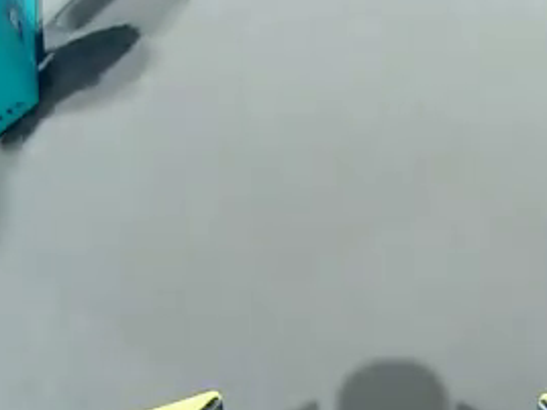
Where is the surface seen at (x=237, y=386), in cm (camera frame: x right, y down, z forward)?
(-2.8, 11.4, 26.1)

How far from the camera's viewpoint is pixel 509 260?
0.268 meters

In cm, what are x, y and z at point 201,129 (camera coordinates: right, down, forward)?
(-6.5, -6.5, 37.2)

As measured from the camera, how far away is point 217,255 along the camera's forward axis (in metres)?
0.310

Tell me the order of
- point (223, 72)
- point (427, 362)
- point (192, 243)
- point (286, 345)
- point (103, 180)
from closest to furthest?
point (427, 362)
point (286, 345)
point (192, 243)
point (103, 180)
point (223, 72)

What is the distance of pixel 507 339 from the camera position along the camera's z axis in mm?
241

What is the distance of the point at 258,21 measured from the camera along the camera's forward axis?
440 mm

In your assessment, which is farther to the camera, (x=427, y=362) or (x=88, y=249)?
(x=88, y=249)

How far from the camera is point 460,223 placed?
11.35 inches

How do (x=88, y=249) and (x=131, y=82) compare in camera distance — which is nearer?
(x=88, y=249)

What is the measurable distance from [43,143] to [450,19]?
1.453 feet

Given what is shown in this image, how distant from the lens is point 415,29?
400 mm

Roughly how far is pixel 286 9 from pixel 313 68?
108 millimetres

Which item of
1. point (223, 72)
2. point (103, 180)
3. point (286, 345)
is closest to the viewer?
point (286, 345)

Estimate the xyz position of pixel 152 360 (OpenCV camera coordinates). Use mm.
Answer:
(-90, 102, 280)

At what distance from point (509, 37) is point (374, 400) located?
37.7cm

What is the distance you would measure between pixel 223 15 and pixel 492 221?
1.183 feet

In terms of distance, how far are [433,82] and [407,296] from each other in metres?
0.201

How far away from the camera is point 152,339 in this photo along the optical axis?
0.288 m

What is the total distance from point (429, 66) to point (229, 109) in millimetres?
186

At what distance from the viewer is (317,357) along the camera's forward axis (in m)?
0.261

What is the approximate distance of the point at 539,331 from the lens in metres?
0.238

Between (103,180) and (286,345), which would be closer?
(286,345)
